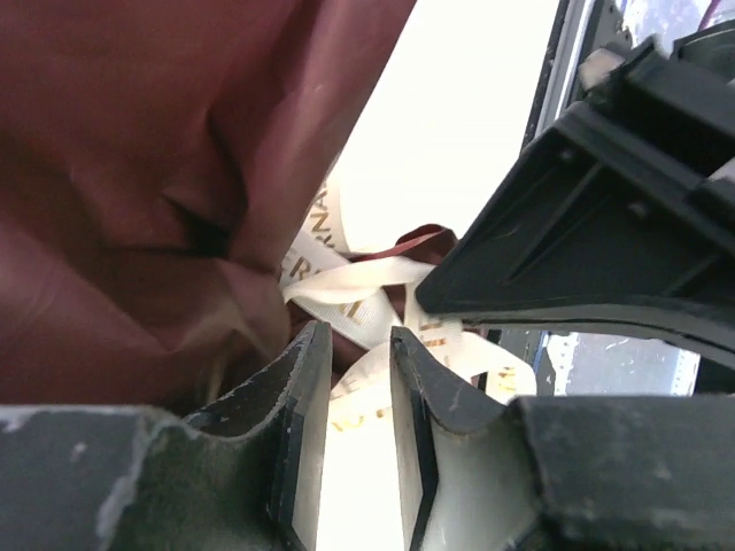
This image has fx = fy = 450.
How far into the scene is the spot at pixel (583, 32), counting from the camera?

16 inches

what depth is the spot at pixel (643, 295) at

5 inches

How much is the distance from the spot at pixel (461, 402) to the spot at pixel (685, 20)?

27 inches

